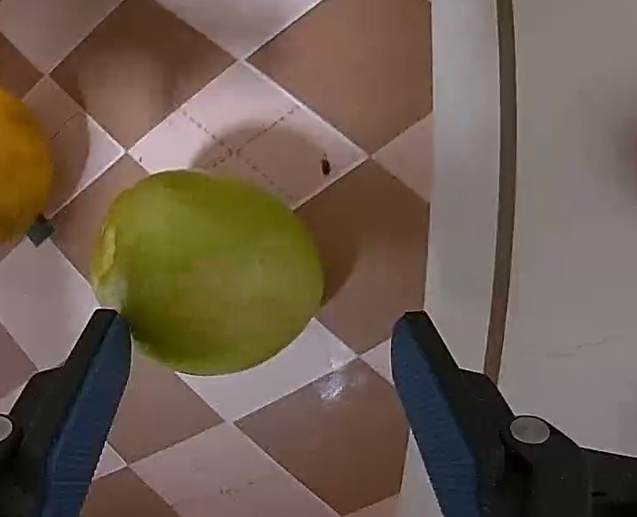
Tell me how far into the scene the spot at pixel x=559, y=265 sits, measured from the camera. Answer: About 15 cm.
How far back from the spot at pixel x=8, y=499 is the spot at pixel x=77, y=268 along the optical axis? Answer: About 13 cm.
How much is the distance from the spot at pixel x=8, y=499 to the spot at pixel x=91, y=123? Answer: About 15 cm.
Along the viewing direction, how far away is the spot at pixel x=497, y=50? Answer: About 15 cm.
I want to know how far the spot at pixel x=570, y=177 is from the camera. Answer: About 15 cm.
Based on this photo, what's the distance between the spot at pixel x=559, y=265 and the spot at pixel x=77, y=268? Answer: About 17 cm.
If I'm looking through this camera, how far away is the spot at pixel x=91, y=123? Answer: About 18 cm.
